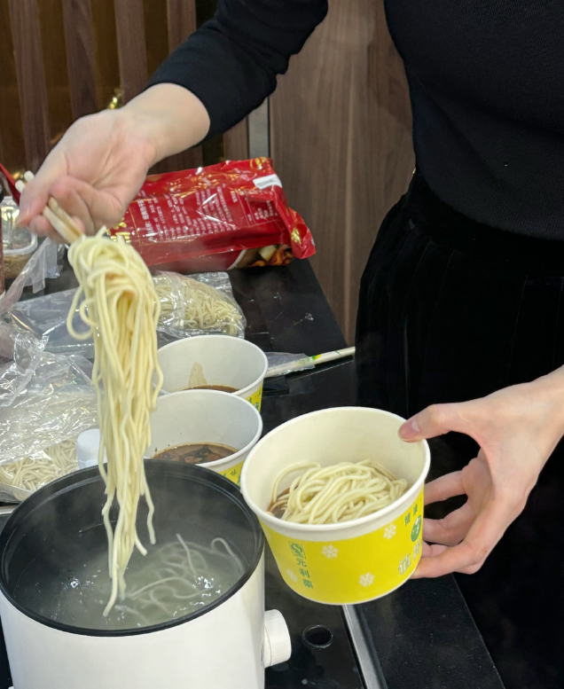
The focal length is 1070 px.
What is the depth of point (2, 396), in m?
1.138
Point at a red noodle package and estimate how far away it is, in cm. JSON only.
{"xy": [215, 220], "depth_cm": 150.9}
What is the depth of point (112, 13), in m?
1.980
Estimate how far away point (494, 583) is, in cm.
123.7
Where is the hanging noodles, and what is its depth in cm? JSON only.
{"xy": [120, 379], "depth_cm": 85.2}
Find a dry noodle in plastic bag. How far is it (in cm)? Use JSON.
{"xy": [198, 305], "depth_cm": 134.7}
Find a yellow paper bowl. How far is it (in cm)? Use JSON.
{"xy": [353, 542], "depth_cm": 80.3}
